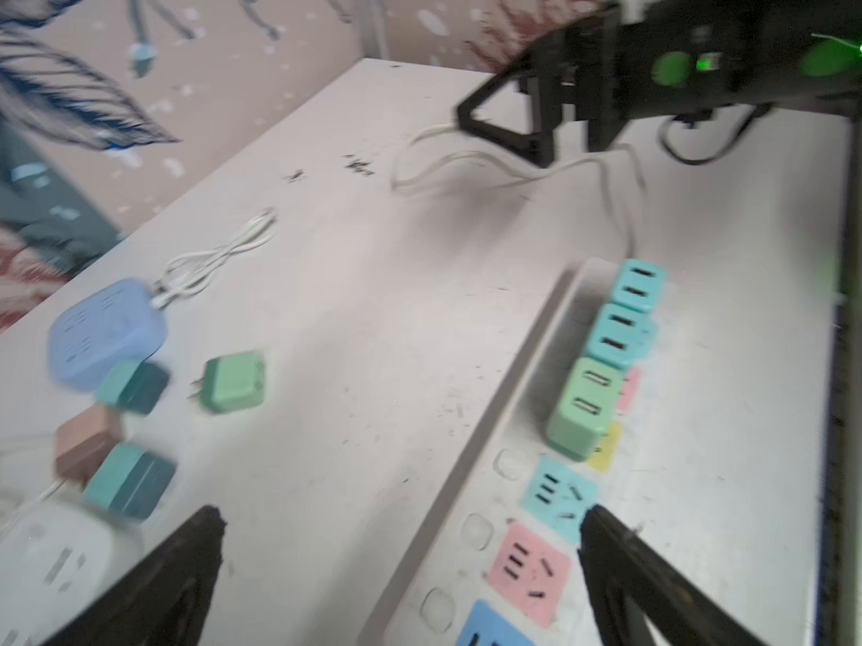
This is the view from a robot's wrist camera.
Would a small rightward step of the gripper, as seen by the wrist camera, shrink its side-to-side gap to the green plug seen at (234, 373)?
No

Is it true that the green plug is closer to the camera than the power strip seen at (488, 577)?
No

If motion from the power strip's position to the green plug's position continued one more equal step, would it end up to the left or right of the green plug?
Left

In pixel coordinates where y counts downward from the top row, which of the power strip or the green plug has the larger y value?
The power strip

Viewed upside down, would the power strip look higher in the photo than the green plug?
Yes

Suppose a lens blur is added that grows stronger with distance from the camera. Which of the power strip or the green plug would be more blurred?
The green plug

